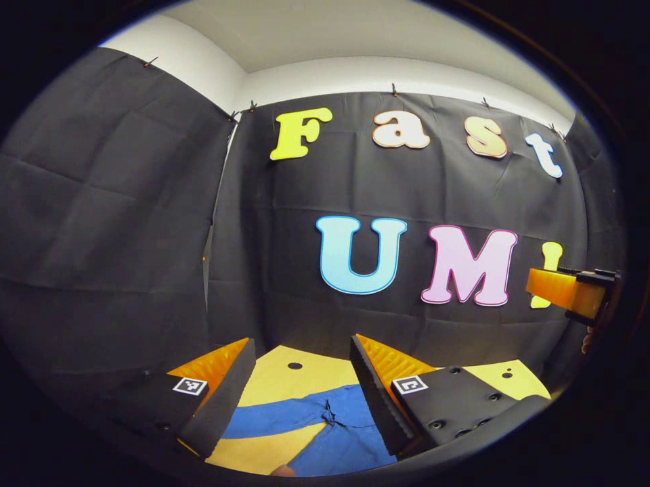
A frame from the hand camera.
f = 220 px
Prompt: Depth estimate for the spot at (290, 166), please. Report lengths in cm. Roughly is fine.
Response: 89

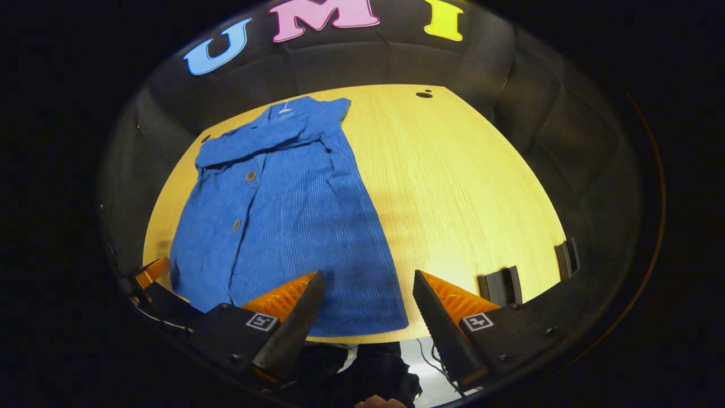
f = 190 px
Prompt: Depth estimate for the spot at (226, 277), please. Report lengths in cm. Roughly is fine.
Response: 17

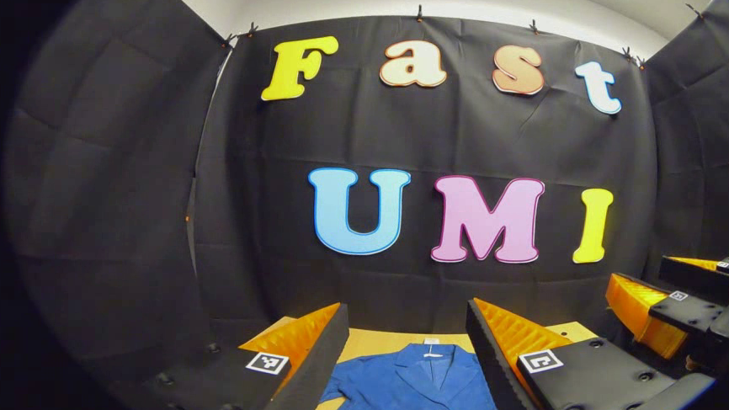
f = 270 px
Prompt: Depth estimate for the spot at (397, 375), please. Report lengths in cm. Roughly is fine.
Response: 57

